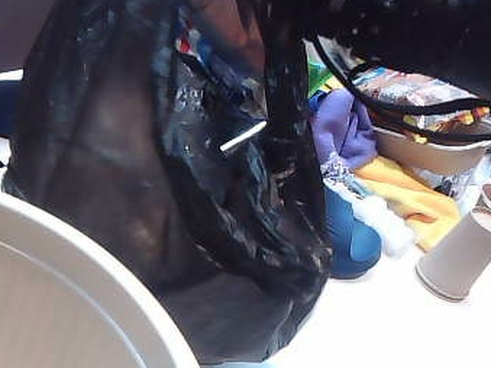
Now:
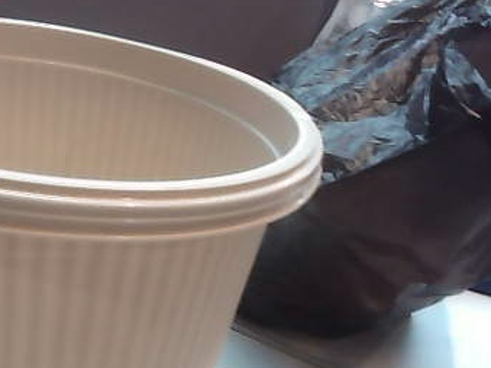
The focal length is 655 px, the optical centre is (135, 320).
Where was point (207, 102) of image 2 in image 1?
[73, 284]
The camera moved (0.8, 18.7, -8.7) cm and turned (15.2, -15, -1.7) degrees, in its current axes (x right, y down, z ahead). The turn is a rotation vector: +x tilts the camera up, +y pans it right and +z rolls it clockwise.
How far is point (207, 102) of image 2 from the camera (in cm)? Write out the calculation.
In image 1: (73, 284)
Lens distortion: small
Corrected for the turn = (73, 284) rotated by (-15.2, 15, 1.7) degrees = (246, 462)
Parallax in y = 462 - 102 = 360 px
Pixels from centre = 462 - 320 = 142 px
Depth = (focal length · move down - pixels from centre · move ahead) / parallax = (655 · 18.7 - 142 · (-8.7)) / 360 = (12248.5 - (-1235.4)) / 360 = 13483.9 / 360 = 37.5 cm
